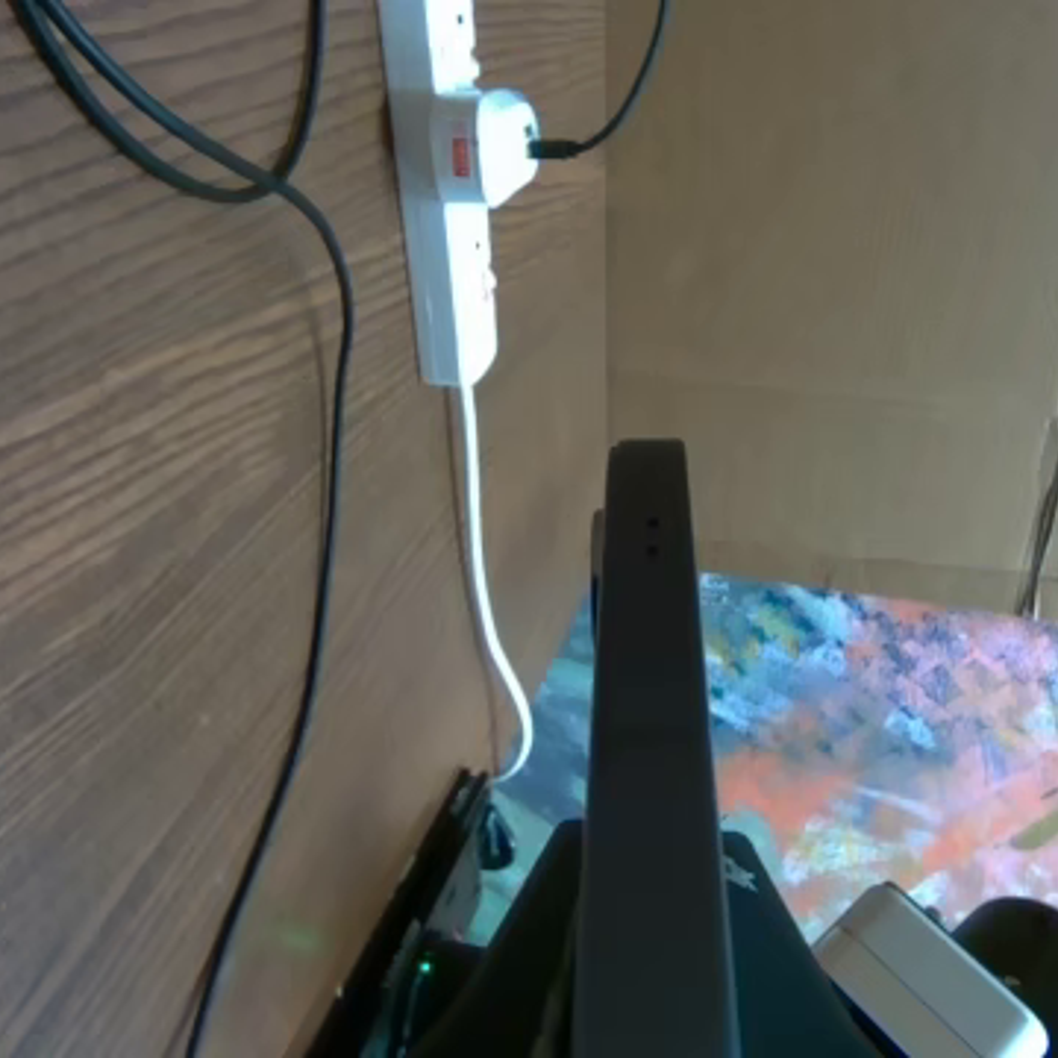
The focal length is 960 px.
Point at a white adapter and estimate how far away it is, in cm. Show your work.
Pixel: (465, 130)
Endpoints: (402, 196), (531, 181)
Size in the image = sqrt((531 - 402)**2 + (196 - 181)**2) = 130 px
Physical size ~ 6.3 cm
Depth = focal length * physical size / size in the image = 960 * 6.3 / 130 = 46.5 cm
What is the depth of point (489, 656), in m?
0.679
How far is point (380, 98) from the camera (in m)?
0.441
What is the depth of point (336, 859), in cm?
48.7
